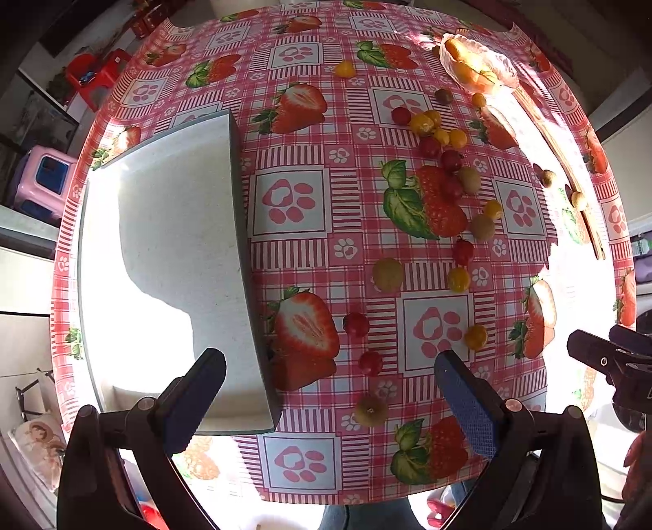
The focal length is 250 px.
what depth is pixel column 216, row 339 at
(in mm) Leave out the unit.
198
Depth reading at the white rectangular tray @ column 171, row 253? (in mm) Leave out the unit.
207
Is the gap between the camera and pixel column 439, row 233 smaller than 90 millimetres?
No
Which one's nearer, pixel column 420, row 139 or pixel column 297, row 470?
pixel column 297, row 470
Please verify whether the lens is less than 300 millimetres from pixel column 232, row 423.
Yes
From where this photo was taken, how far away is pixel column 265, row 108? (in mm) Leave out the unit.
233
